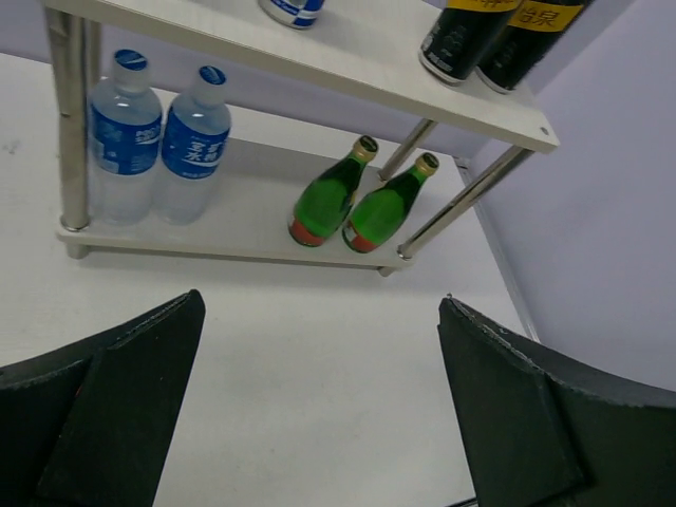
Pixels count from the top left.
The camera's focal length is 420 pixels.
Quick sanity check: is the green bottle at (322, 208) closer than 20cm to the end effector tips? Yes or no? no
Are my finger tips less than 40cm off from the black can at (468, 25)? Yes or no? yes
How far ahead along the tool axis is the yellow label at (536, 16) from the TCP in cm? Leave out the unit. 35.1
In this wrist-cam shot, is the yellow label at (536, 16) right of the fingers? Yes or no? yes
